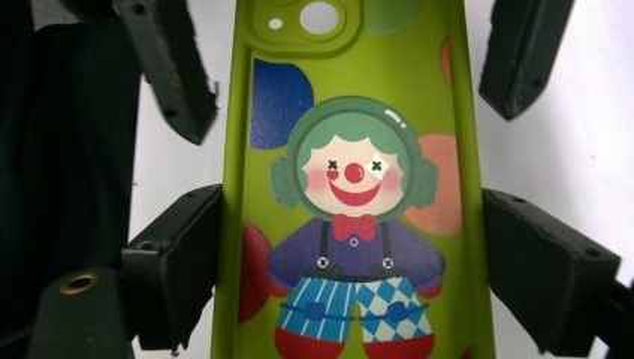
true distance the case at (x=352, y=150) to the spot at pixel (x=482, y=166)	0.13 meters
depth to the spot at pixel (x=382, y=89)	0.09 meters
the spot at pixel (x=266, y=93) distance from viewpoint	0.09 meters
Euclidean distance the spot at pixel (x=404, y=115) to the spot at pixel (x=251, y=163)	0.04 meters
the case at (x=352, y=150) camera range	0.09 meters
Euclidean the spot at pixel (x=382, y=89)–the spot at pixel (x=232, y=105)	0.04 meters
nearer the camera, the spot at pixel (x=482, y=166) or the spot at pixel (x=317, y=252)	the spot at pixel (x=317, y=252)
